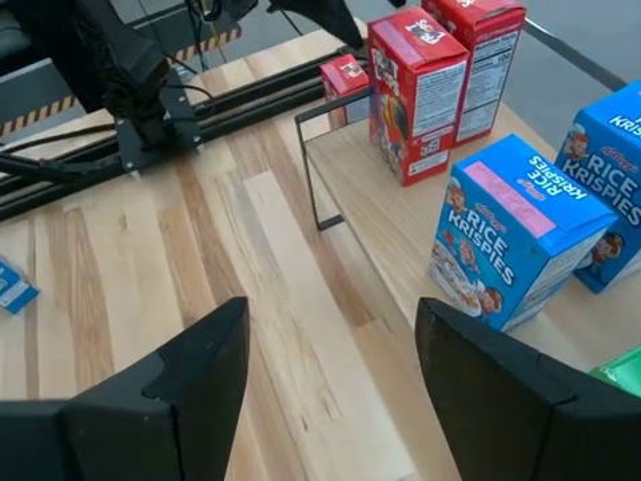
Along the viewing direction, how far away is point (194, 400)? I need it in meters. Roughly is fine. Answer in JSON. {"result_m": 0.06}
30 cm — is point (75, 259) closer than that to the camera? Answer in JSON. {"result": false}
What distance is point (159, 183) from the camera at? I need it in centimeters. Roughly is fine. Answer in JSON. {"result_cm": 64}
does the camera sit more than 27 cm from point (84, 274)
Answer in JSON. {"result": true}
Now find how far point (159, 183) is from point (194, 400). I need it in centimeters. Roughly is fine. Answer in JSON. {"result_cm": 63}
